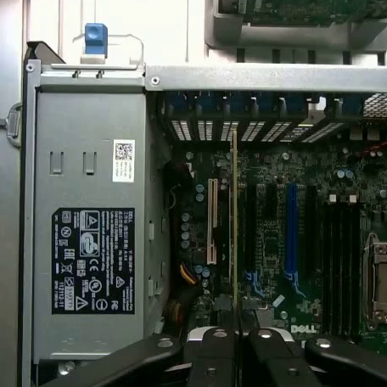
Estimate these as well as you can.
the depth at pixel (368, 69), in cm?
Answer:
19.5 cm.
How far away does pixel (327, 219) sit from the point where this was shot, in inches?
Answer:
13.3 in.
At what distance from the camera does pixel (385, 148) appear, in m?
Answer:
0.339 m.
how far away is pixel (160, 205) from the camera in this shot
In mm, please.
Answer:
275 mm.
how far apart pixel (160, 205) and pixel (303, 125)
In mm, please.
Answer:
135 mm.
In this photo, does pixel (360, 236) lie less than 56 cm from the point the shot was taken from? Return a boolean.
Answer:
True
